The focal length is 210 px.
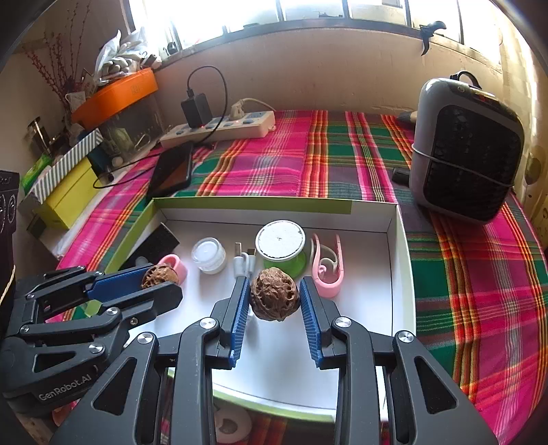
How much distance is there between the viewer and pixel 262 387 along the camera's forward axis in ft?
0.35

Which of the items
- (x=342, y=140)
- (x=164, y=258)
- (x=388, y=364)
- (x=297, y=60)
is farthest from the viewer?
(x=297, y=60)

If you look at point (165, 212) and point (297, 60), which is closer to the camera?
point (165, 212)

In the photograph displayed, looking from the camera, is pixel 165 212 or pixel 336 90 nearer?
pixel 165 212

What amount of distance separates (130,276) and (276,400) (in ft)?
0.42

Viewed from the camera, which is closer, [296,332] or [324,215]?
[296,332]

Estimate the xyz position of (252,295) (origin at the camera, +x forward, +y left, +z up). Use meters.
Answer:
(0.110, 0.011, -0.036)

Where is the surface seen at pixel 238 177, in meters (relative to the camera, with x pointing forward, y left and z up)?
(0.260, 0.043, 0.067)

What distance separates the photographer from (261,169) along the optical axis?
0.26 metres

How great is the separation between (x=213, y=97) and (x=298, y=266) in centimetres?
49.9

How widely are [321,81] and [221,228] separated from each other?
0.40 meters

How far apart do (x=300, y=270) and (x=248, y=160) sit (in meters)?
0.18

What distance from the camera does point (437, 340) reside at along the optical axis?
3.87 inches

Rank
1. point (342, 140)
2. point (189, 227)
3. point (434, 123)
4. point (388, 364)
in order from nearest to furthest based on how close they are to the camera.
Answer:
point (388, 364)
point (434, 123)
point (189, 227)
point (342, 140)

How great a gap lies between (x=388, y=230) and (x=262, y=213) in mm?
110

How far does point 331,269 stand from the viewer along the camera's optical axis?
0.14 meters

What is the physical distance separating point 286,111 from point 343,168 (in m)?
0.26

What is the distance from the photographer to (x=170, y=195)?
26.7 centimetres

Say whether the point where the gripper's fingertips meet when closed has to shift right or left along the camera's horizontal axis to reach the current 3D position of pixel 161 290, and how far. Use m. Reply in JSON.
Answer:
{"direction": "left", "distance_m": 0.067}

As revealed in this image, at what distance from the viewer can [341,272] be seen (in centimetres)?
13.3

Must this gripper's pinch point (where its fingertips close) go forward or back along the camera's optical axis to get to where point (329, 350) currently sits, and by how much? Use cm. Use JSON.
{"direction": "back", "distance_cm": 6.0}

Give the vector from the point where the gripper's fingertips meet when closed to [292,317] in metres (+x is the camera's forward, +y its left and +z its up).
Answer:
(0.007, -0.013, -0.024)

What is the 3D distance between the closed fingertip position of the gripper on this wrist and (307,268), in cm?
3.9

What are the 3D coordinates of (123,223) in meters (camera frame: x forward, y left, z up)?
(0.252, 0.217, 0.010)

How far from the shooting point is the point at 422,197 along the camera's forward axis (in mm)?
163

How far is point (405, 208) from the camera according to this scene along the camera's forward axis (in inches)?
7.17

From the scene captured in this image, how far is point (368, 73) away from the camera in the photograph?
31.9 centimetres
